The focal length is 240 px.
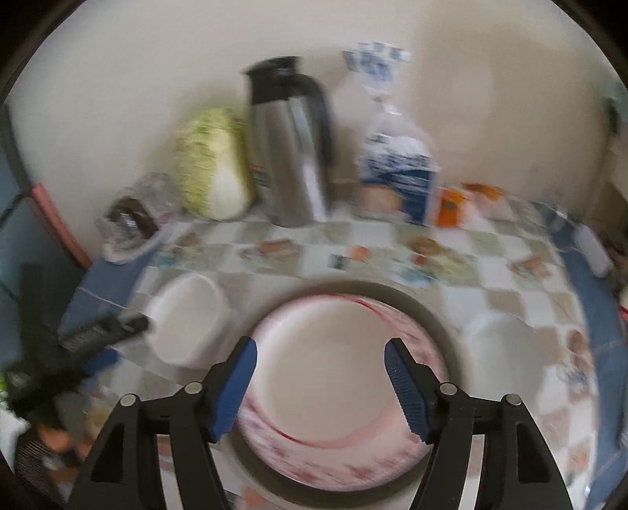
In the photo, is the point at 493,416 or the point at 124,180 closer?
the point at 493,416

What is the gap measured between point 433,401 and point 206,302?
298 millimetres

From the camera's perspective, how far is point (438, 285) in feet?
0.979

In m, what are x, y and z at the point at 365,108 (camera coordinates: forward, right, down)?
(0.360, 0.086, -0.311)

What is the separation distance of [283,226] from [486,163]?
0.445 meters

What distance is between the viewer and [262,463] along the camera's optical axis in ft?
0.484

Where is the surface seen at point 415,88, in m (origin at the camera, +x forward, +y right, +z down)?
(0.306, 0.174, -0.337)

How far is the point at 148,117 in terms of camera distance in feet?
1.294

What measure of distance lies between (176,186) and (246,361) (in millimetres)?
587

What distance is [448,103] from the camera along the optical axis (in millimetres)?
310

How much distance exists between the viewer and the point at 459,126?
33.8 cm

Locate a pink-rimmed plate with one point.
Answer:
(333,373)

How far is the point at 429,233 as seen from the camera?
360 millimetres

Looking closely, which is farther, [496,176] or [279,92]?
[496,176]

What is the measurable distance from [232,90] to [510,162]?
0.600m

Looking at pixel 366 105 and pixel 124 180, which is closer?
pixel 366 105

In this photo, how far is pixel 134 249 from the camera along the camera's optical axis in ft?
1.399

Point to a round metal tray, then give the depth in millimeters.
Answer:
(431, 310), 214 millimeters

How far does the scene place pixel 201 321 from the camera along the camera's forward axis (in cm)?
30.7

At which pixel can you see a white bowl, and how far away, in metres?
[188,318], 0.306 metres
